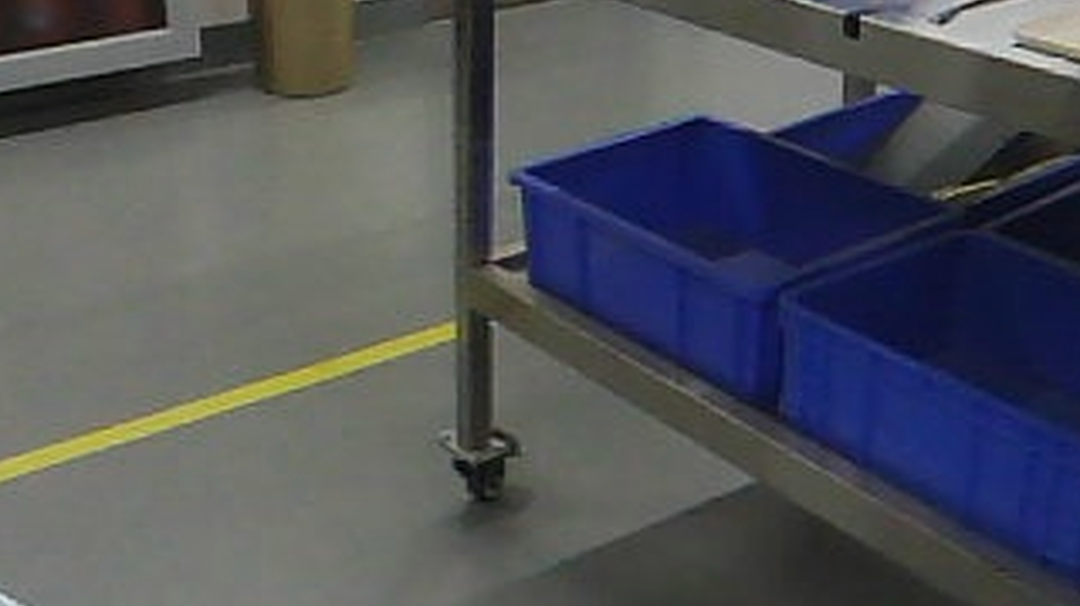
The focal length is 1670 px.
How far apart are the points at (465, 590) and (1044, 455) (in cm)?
88.1
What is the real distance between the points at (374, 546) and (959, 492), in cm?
92.7
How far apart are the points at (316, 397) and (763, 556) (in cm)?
82.2
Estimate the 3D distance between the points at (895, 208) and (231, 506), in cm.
105.6
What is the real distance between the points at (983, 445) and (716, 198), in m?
0.776
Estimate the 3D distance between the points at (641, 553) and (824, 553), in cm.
25.5
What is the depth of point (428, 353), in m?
2.910
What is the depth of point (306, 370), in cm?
277.0
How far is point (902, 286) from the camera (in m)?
1.896
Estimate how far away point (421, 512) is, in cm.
244.2
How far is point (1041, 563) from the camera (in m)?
1.624
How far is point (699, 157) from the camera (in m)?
2.323
